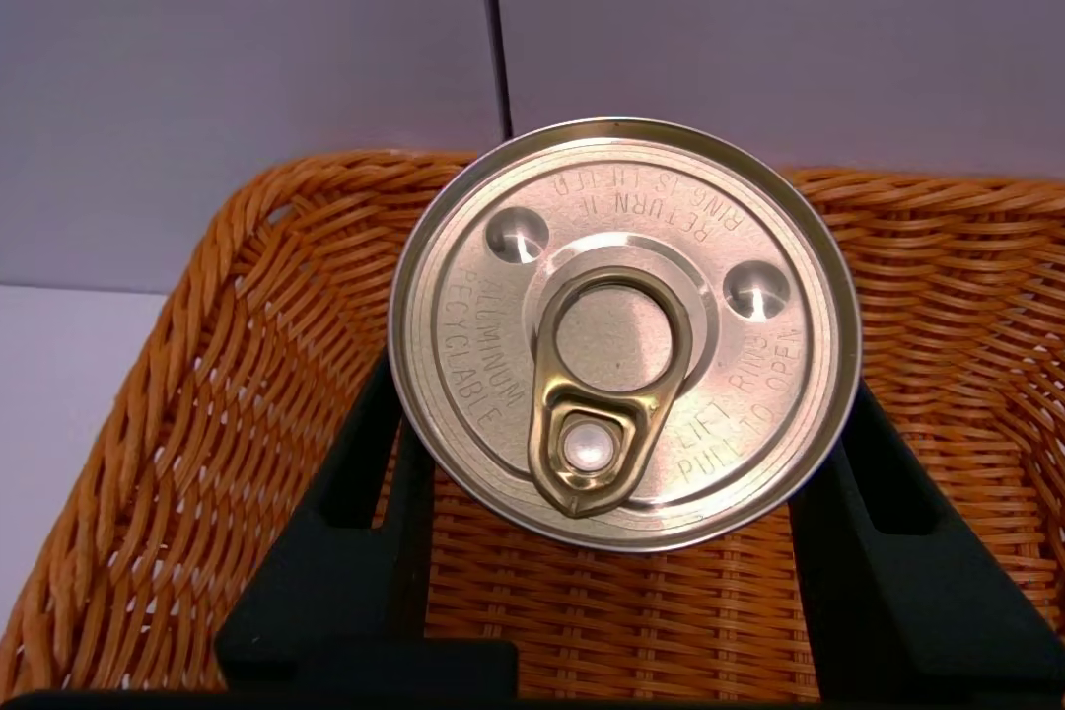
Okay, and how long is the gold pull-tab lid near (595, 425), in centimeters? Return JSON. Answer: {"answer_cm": 3.5}
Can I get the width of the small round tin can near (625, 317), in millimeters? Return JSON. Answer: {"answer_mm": 70}
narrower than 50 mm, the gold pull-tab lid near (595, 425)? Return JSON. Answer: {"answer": true}
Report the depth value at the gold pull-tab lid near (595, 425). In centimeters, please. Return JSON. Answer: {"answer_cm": 8.8}
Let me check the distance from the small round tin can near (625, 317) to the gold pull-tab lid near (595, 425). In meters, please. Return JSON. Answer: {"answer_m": 0.017}
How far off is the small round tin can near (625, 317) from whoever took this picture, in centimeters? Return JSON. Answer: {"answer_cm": 9.3}
